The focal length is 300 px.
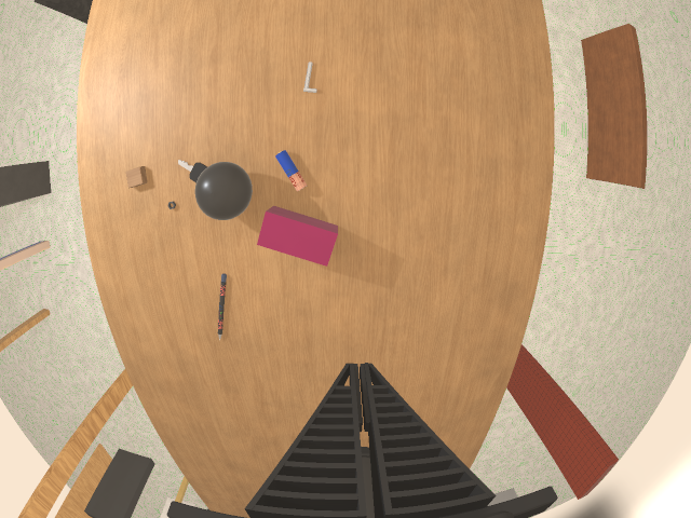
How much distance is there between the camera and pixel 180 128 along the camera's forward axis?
1.027ft

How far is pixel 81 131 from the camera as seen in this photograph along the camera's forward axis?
11.64 inches

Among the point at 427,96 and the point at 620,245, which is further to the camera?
the point at 620,245

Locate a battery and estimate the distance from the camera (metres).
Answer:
[290,171], 0.325 metres

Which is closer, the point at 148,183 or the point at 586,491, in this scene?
the point at 148,183

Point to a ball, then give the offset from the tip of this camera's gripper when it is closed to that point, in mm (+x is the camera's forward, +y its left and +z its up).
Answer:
(224,191), offset (153, 130, 118)

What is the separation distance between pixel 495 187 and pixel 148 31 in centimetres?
53.0

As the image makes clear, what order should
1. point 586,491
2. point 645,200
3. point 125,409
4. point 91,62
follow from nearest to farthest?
point 91,62, point 586,491, point 645,200, point 125,409

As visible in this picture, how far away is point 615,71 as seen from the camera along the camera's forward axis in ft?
2.501

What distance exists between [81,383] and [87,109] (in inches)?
90.23

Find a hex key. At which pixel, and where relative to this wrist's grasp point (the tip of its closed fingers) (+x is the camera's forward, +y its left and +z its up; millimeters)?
(308, 79), offset (174, 49, 259)

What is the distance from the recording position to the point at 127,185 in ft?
1.081

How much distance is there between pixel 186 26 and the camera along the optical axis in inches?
10.51

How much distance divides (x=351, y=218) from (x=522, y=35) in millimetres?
369

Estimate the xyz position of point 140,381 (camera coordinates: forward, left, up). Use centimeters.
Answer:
(43.5, 38.7, -23.2)

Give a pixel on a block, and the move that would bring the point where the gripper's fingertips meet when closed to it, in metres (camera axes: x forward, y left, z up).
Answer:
[298,235], offset (0.190, 0.057, 0.074)

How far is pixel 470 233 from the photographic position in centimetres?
37.1

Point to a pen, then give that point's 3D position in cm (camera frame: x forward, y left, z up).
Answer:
[221,303], at (38.1, 17.0, -6.2)

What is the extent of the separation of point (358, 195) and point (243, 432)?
0.472m

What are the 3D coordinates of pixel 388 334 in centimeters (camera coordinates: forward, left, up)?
(41.3, -6.1, -10.7)

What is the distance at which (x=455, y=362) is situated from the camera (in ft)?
1.432

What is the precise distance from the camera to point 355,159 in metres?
0.338
